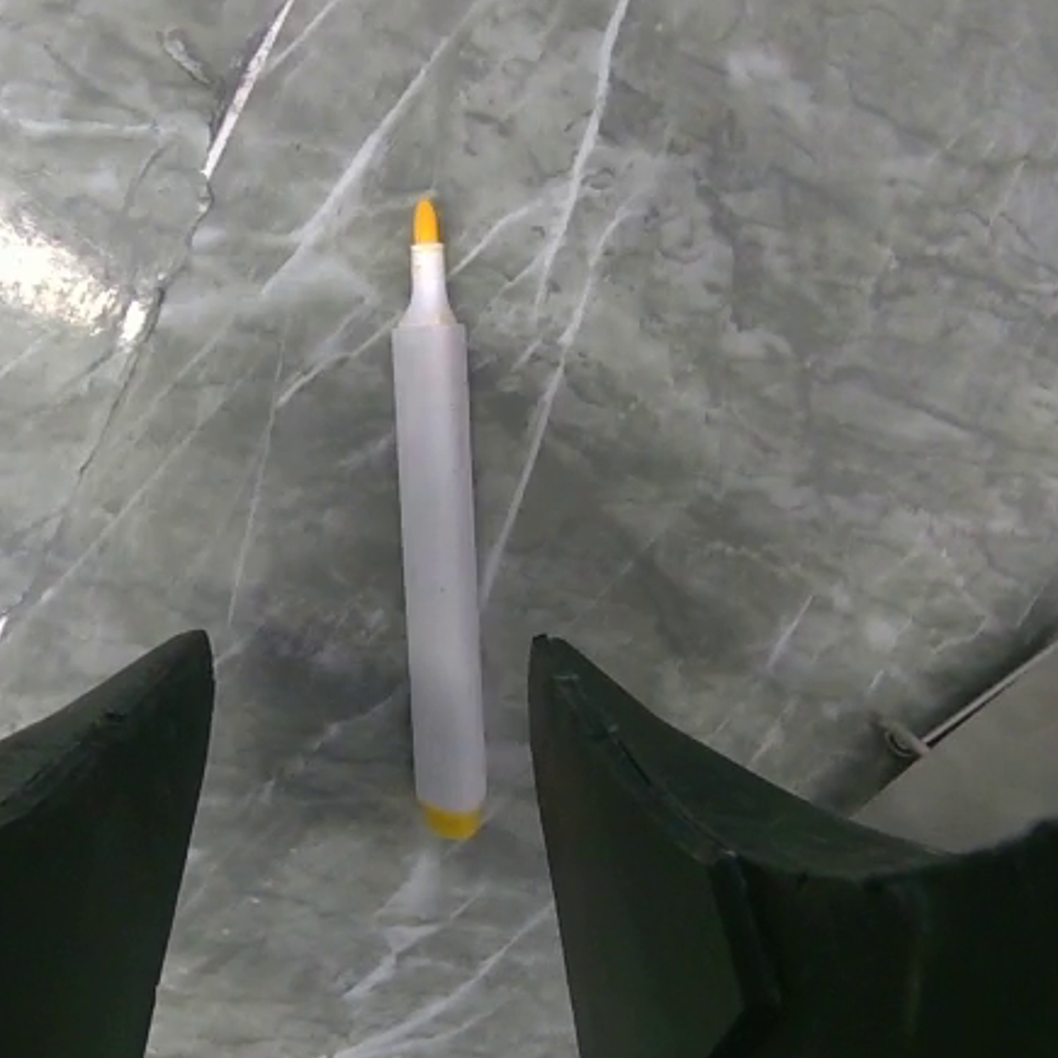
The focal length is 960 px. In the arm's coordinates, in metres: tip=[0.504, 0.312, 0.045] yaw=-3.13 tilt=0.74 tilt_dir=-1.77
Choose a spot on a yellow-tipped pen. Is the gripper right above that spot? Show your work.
Yellow-tipped pen: at (436, 524)
Where the gripper would land: (346, 623)
Gap right in the picture ≈ 0.016 m
Gap up in the picture ≈ 0.018 m
Picture right, in the arm's axes = (cos(yaw), sin(yaw)) = (cos(-3.13), sin(-3.13)) = (-1.000, -0.012)
Picture up, in the arm's axes = (-sin(yaw), cos(yaw)) = (0.012, -1.000)
Move = gap right × picture right + gap up × picture up = 0.016 × (-1.000, -0.012) + 0.018 × (0.012, -1.000) = (-0.016, -0.018) m
Goal = tip + move = (0.504, 0.312) + (-0.016, -0.018) = (0.488, 0.294) m
Length of the move = √((-0.016)² + (-0.018)²) = 0.024 m
Lined up (within 0.02 m)? 0.024 ≥ 0.02, so no
